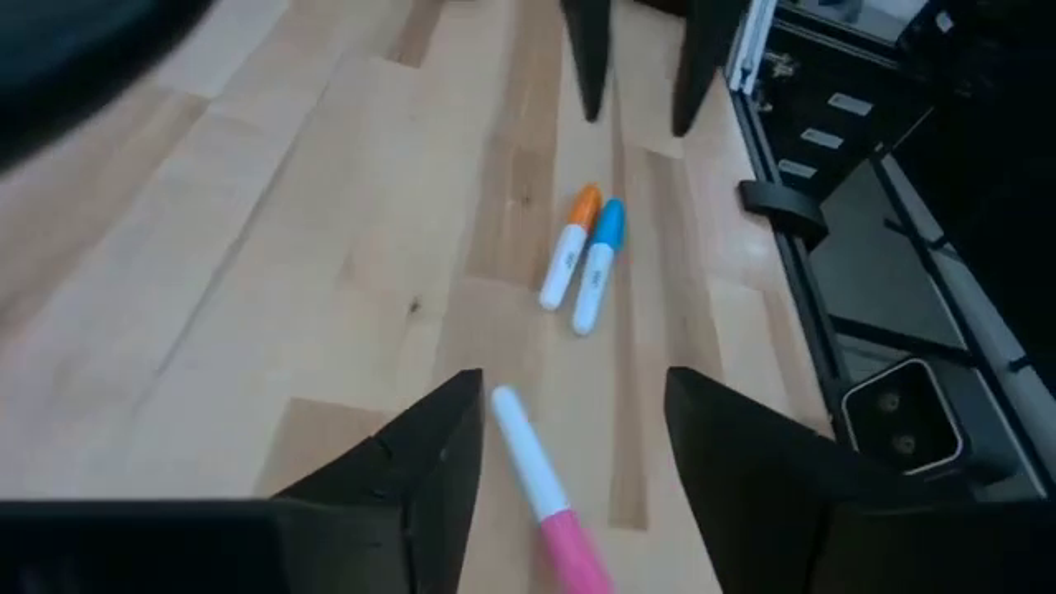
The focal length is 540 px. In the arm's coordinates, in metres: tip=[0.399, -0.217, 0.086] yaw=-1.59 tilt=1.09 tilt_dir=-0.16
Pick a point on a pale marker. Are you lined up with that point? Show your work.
Pale marker: pixel (606, 241)
Spot straight below the gripper: (492, 538)
Offset right in the picture ~ 0.046 m
Offset up in the picture ~ 0.140 m
Picture right, in the arm's axes = (cos(yaw), sin(yaw)) = (cos(-1.59), sin(-1.59)) = (-0.019, -1.000)
Picture up, in the arm's axes = (-sin(yaw), cos(yaw)) = (1.000, -0.019)
Move = offset right * picture right + offset up * picture up = 0.046 * (-0.019, -1.000) + 0.140 * (1.000, -0.019) = (0.139, -0.049) m
Goal = tip + move = (0.399, -0.217) + (0.139, -0.049) = (0.538, -0.266) m
Length of the move = sqrt(0.139**2 + (-0.049)**2) = 0.147 m
Lined up (within 0.02 m)? 0.147 >= 0.02, so no
